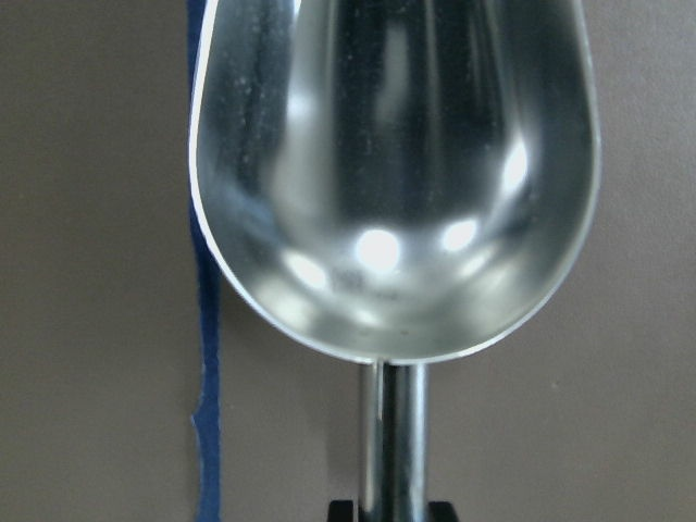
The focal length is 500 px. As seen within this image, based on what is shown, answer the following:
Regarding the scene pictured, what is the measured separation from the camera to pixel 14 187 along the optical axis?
6.15 inches

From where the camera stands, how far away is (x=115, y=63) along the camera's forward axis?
0.151 meters

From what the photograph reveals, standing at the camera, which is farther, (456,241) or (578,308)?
(578,308)

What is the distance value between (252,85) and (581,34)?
9.3 centimetres

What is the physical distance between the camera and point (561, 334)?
17.9 centimetres

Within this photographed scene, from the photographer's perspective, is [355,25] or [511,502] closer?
[355,25]

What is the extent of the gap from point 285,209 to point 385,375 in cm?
5.0

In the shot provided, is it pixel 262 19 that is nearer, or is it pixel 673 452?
pixel 262 19

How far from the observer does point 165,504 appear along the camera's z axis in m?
0.180

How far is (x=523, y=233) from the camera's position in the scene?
0.136 meters

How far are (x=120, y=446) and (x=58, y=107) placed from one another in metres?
0.114

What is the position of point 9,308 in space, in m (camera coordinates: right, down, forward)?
(-0.111, 0.016, 0.163)

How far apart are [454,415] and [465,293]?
0.069 meters

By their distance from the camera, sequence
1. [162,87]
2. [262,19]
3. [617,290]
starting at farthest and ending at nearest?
[617,290] > [162,87] > [262,19]

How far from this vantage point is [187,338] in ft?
0.555

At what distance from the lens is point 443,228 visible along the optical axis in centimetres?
13.7

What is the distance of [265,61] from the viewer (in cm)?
13.2

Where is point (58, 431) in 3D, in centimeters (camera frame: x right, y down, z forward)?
(-10.0, 5.9, 17.2)

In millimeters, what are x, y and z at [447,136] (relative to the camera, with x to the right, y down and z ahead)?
(27, -34, 139)

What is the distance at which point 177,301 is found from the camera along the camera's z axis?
0.167 meters

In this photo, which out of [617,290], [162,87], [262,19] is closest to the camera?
[262,19]

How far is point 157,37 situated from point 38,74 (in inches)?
1.47

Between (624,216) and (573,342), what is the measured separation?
1.85 inches
